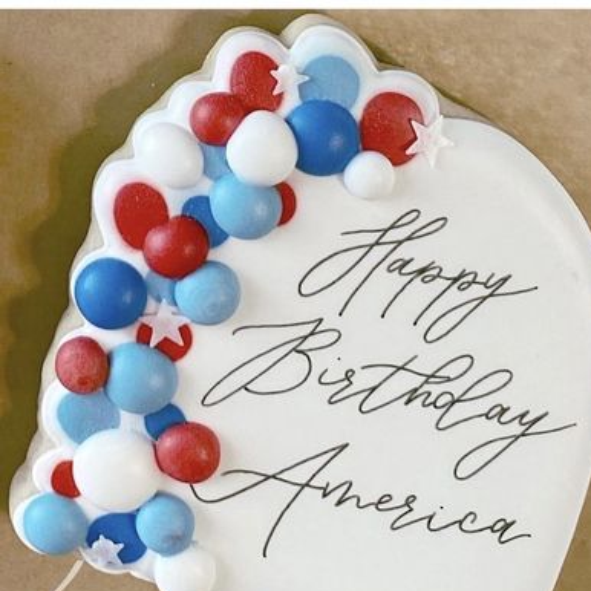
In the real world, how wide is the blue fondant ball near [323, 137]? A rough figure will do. It measures about 1 cm.
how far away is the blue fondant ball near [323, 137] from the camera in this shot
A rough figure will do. I'd say 27 cm.
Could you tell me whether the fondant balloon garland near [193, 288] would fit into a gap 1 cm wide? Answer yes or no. No.
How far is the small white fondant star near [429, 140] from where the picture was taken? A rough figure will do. Roughly 28 cm.
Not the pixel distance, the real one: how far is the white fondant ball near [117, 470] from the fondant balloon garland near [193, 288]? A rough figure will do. Estimated: 3 cm.
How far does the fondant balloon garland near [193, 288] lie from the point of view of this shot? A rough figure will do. I'd estimate 27 cm.
